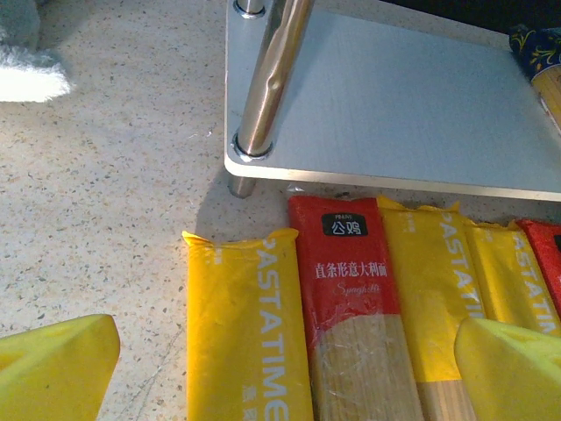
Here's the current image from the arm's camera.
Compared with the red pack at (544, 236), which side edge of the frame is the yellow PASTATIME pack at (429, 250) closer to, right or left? left
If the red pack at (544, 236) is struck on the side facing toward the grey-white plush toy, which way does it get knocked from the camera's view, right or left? right
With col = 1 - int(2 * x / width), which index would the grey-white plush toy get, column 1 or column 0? column 1
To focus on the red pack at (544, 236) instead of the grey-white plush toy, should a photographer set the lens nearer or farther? farther
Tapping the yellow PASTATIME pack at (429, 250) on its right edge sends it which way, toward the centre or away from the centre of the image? toward the centre
